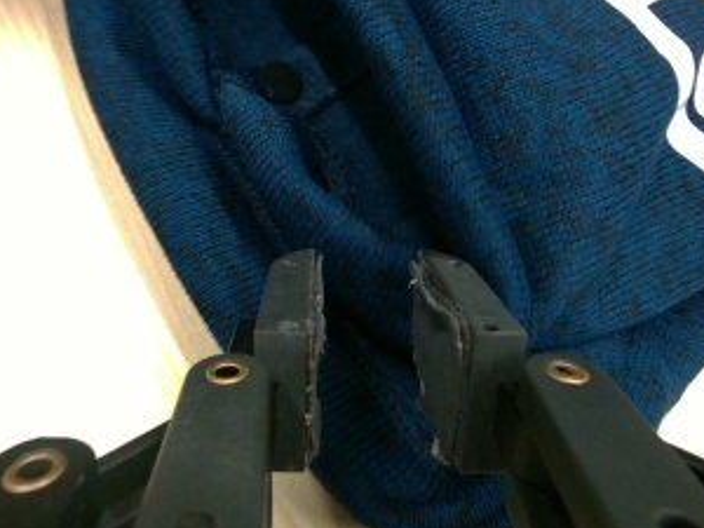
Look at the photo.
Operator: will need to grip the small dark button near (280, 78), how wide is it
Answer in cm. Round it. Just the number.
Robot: 1
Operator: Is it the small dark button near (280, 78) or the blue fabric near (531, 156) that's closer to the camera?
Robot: blue fabric
